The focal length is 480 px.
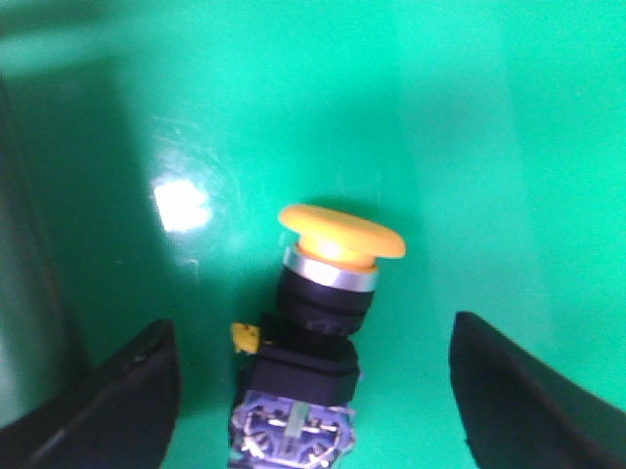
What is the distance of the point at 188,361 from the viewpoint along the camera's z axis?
0.133 meters

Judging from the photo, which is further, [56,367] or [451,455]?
[451,455]

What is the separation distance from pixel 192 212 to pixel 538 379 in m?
0.090

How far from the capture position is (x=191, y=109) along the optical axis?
0.128 meters

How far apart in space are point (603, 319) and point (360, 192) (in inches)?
3.48

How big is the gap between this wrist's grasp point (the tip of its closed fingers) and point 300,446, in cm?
2.3

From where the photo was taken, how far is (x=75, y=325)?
0.368 ft

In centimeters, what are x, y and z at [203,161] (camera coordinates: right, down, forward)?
(-2.9, -1.7, 13.0)

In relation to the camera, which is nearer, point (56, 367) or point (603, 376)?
point (56, 367)

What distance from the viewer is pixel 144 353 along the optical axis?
0.095 m

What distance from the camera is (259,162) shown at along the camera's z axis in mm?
132

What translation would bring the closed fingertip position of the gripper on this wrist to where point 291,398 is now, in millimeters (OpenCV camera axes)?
(-7, 10, 0)

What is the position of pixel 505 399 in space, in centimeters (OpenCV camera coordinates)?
(3.5, 3.2, 8.8)

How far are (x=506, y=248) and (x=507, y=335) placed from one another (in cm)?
2.7

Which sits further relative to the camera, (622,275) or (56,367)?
(622,275)

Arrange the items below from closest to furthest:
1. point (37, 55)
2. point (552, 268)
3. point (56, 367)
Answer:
point (56, 367)
point (37, 55)
point (552, 268)

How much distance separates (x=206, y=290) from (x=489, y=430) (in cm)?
7.7

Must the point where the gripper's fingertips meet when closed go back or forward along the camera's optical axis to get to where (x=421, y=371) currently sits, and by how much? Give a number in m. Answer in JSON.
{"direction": "forward", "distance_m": 0.029}

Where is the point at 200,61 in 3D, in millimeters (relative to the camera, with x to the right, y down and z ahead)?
(-29, -43, 127)

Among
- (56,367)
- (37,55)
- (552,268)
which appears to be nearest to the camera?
(56,367)

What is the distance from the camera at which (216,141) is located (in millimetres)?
130

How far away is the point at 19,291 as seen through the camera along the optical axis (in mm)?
95

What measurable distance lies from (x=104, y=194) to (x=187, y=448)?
0.240ft

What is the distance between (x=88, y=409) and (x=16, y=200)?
4.5 cm

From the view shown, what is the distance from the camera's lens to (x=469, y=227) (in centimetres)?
14.3

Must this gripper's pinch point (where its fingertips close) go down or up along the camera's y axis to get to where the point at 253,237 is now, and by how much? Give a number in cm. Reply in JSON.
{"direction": "up", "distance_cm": 2.8}

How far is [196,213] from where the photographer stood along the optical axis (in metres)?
0.131
